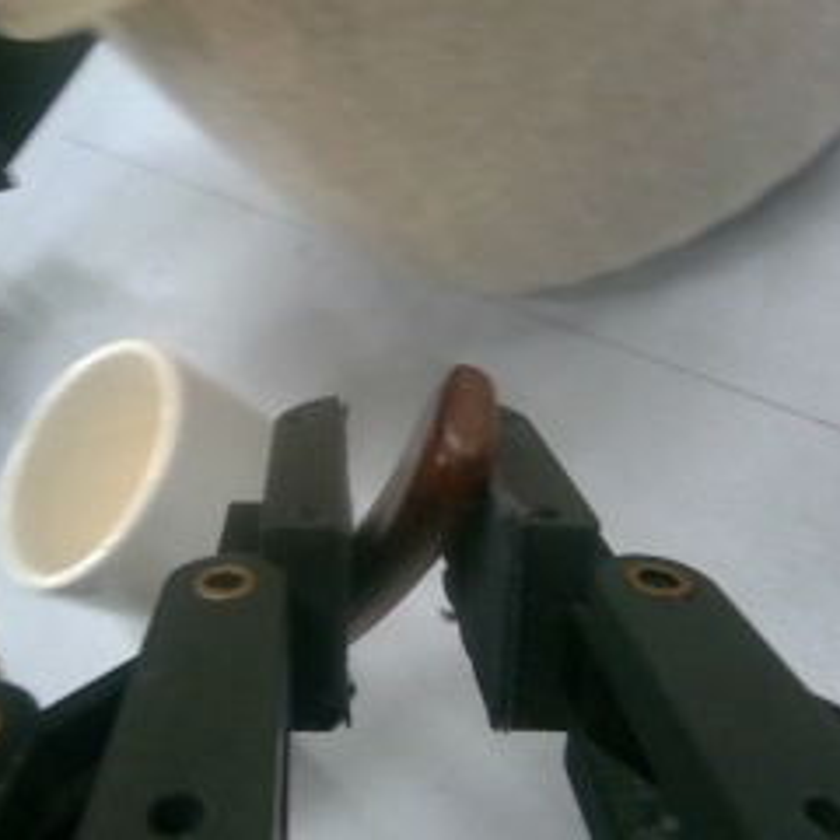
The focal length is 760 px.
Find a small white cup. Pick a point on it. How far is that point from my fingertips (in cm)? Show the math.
Where the fingertips would meet: at (387, 477), depth ≈ 11.2 cm
Small white cup: at (176, 456), depth ≈ 15.9 cm
Ahead = object depth − fingertip depth = 15.9 − 11.2 = 4.7 cm
Right of the fingertips ≈ -4.0 cm
Down from the fingertips ≈ -0.1 cm
Distance = √(ahead² + right² + down²) = √(4.7² + (-4.0)² + (-0.1)²) = 6.2 cm
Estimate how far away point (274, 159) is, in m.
0.158
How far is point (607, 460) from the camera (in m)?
0.172
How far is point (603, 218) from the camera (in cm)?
15.2
